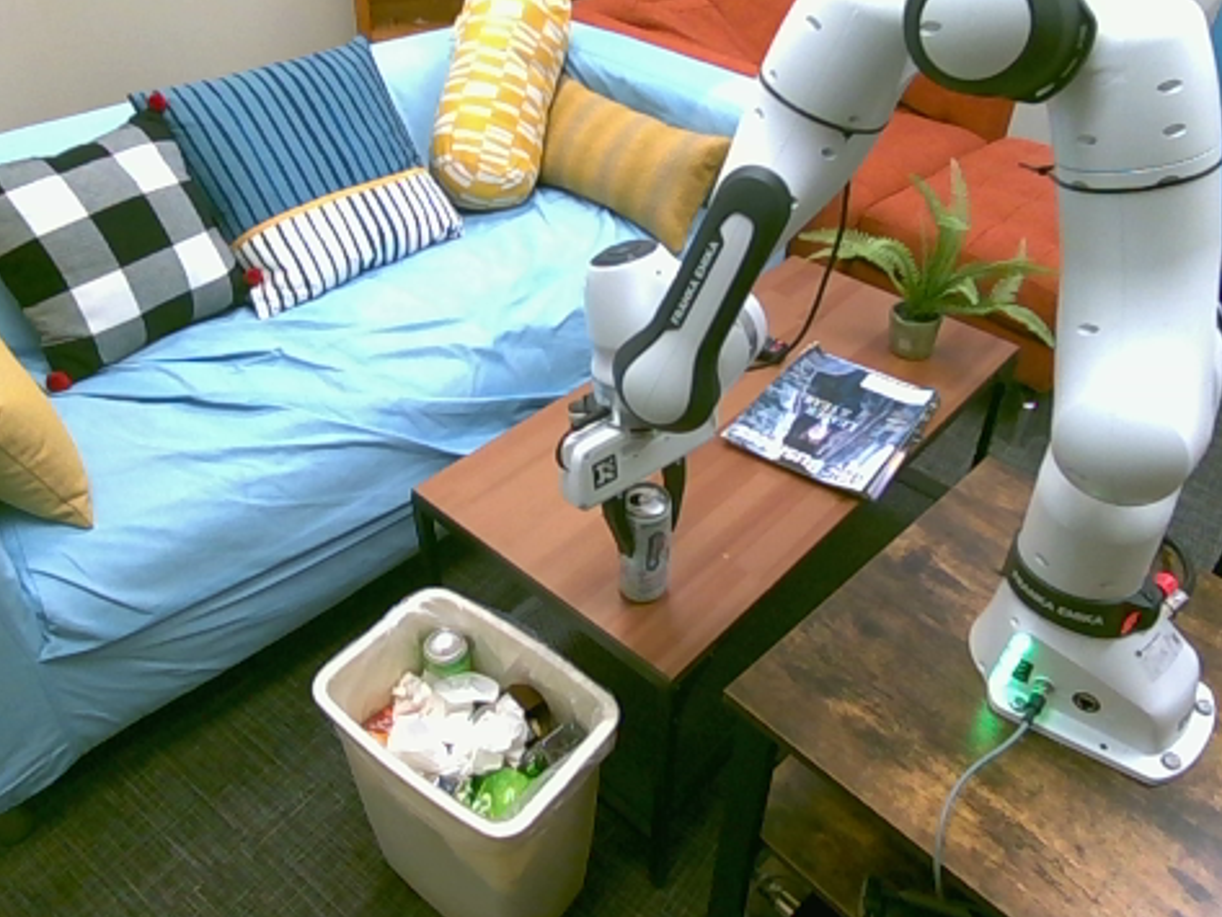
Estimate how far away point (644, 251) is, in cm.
97.0
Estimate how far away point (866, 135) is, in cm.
79.6
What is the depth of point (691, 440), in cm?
111.5
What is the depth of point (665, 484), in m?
1.148
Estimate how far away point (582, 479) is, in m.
1.026
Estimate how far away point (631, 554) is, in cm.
112.2
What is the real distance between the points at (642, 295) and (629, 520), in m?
0.267
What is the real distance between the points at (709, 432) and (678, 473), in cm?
5.7
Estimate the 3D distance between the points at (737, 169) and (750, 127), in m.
0.035
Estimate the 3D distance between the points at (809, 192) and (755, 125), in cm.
6.8
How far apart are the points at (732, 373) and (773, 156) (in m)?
0.205
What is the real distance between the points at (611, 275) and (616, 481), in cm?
22.4
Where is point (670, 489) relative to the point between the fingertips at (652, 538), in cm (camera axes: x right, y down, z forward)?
2.0, -5.6, -1.0
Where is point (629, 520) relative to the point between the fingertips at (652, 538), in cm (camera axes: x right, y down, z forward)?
-2.7, -2.8, -5.2
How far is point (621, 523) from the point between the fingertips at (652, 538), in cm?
7.3
